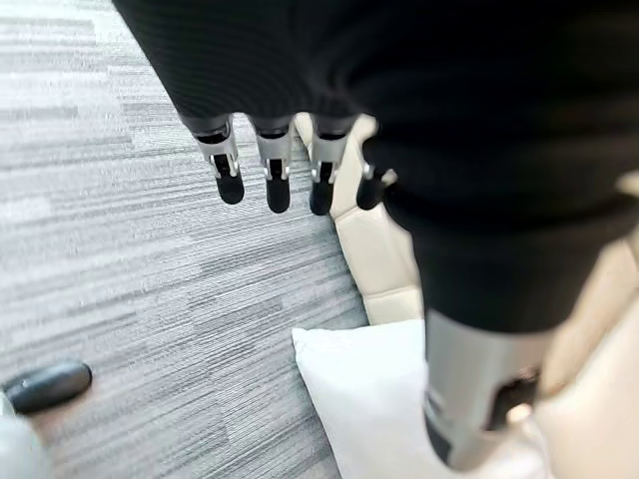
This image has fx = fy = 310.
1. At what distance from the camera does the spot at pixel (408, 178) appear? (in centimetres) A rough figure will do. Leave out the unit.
7
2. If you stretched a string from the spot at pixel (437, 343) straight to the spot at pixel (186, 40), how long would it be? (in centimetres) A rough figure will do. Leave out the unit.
9
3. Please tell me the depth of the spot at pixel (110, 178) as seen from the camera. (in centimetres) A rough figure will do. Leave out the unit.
59
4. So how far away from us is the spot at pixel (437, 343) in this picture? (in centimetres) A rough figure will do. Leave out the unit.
8
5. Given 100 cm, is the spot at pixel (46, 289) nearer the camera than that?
yes
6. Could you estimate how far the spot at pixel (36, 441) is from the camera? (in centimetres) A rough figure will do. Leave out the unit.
46
